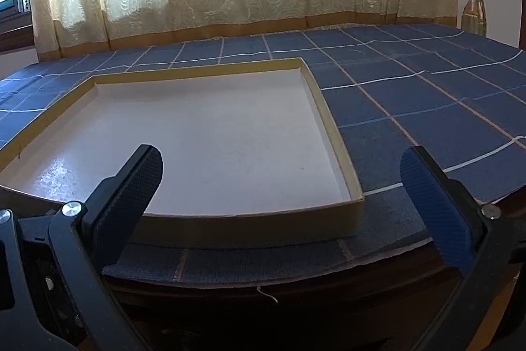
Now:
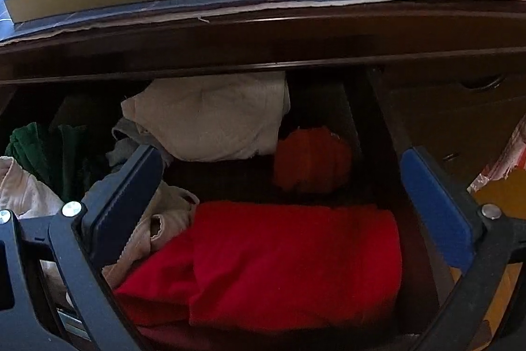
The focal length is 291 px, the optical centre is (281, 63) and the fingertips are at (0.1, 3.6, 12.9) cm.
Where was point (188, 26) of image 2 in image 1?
[245, 297]
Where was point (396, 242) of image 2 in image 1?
out of view
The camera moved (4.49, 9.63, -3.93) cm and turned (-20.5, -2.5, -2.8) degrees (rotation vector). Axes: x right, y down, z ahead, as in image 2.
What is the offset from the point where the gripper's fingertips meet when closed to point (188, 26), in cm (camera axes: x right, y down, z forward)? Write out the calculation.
In image 1: (245, 297)
Lens distortion: too large to triangulate
Depth by eye ≈ 18.4 cm
Right of the camera ≈ -6.1 cm
Down from the camera ≈ -2.4 cm
From the fingertips = (right, down, depth) − fingertips = (-6.1, -2.4, 18.4) − (0.1, 3.6, 12.9) = (-6.2, -6.0, 5.5) cm
Between the fingers? no
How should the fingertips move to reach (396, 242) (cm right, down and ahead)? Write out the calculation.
In image 1: out of view, so can't triangulate
Depth by eye ≈ 15.9 cm
Right of the camera ≈ 7.8 cm
Down from the camera ≈ 12.2 cm
From the fingertips = (right, down, depth) − fingertips = (7.8, 12.2, 15.9) − (0.1, 3.6, 12.9) = (7.7, 8.6, 3.0) cm
Between the fingers? no
